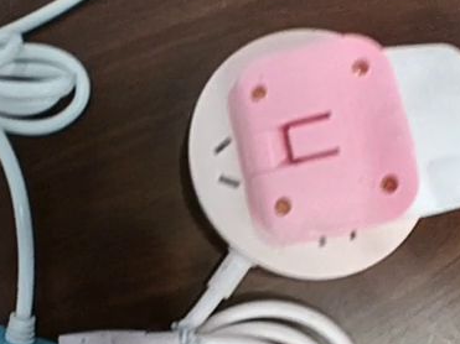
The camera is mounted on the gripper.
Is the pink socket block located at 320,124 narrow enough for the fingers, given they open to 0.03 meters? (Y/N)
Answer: N
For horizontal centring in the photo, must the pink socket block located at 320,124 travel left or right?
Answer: left
